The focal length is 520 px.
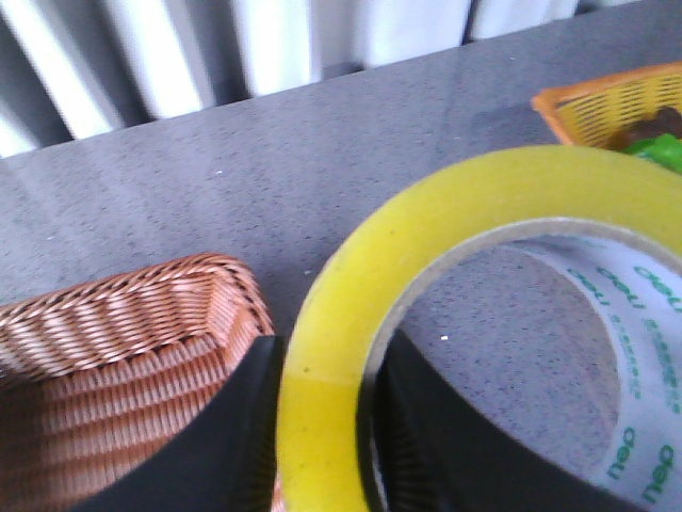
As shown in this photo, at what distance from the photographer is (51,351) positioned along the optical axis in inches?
14.54

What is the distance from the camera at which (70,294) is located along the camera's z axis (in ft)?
1.17

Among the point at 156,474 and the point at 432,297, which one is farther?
the point at 432,297

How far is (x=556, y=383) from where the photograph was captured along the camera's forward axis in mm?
387

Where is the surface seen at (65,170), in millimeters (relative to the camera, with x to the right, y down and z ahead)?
(-262, -59, 500)

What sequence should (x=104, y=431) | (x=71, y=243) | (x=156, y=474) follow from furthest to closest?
1. (x=71, y=243)
2. (x=104, y=431)
3. (x=156, y=474)

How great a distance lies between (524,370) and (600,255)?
30.5 cm

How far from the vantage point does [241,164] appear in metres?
0.50

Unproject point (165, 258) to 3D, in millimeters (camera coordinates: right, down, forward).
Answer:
(-150, 22, 448)

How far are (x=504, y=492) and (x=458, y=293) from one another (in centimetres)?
37.5

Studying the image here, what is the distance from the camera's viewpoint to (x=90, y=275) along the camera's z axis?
43.9 centimetres

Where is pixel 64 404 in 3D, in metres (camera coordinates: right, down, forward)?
(-0.195, 0.121, 0.371)

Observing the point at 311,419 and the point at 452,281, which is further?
the point at 452,281

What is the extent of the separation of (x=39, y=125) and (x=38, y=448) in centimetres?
31.2

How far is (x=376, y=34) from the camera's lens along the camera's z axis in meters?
0.57

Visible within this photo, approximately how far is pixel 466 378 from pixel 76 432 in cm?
27.7

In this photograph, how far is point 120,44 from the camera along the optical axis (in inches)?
18.73

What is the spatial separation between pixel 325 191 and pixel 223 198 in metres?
0.10

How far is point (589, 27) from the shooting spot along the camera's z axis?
0.60 metres

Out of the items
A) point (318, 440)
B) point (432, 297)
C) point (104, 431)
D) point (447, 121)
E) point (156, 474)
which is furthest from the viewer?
point (447, 121)

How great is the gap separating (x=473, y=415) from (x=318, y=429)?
0.097ft

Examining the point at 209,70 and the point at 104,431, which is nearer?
the point at 104,431

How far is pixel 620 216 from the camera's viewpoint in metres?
0.10
